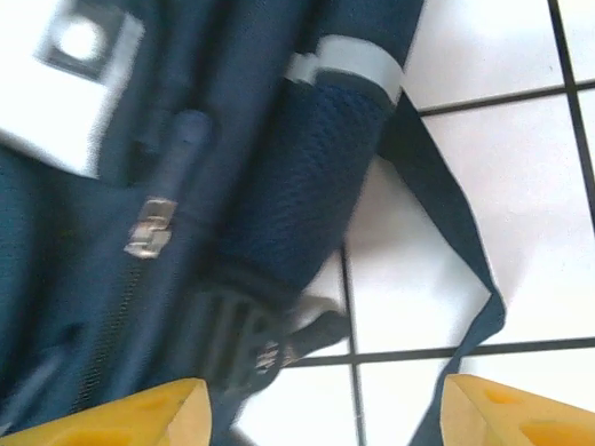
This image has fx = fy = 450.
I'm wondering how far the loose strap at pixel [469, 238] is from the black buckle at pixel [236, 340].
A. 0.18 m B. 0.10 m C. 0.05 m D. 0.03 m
B
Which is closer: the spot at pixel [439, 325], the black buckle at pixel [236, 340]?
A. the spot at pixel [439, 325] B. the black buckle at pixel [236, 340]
B
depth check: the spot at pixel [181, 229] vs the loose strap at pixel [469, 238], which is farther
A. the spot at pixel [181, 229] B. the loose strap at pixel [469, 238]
B
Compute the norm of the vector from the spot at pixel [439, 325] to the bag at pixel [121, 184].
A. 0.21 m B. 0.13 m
B
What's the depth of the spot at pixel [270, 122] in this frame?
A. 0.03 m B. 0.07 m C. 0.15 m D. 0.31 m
C
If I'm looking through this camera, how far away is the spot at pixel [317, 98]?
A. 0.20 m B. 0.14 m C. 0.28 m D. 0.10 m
B
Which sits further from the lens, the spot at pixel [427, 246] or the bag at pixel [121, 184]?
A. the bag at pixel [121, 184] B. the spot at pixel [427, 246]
B
